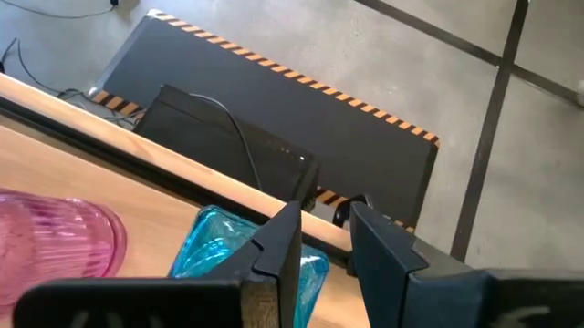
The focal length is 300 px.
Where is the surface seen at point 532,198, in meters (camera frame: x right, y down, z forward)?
(1.119, 0.165, 1.395)

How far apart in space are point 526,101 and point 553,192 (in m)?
0.486

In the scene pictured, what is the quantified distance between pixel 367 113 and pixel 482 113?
2.057 ft

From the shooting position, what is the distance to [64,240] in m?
0.146

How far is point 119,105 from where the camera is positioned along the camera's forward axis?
121.7 centimetres

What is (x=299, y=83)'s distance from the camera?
4.424ft

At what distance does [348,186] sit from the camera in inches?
49.23

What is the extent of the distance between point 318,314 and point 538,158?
5.348 ft

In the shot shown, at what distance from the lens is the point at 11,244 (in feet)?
0.390

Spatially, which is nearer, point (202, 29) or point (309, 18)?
point (202, 29)

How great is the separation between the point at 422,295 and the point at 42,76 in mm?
1633

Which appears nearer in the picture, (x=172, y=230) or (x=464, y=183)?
(x=172, y=230)

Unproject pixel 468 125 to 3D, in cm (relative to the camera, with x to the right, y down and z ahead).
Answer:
(84.6, -19.0, 145.5)

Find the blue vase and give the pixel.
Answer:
(220,240)

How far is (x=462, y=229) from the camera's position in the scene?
1308 millimetres

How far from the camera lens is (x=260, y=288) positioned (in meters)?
0.042

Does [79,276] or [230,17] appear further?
[230,17]

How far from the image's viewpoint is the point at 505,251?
130.5cm
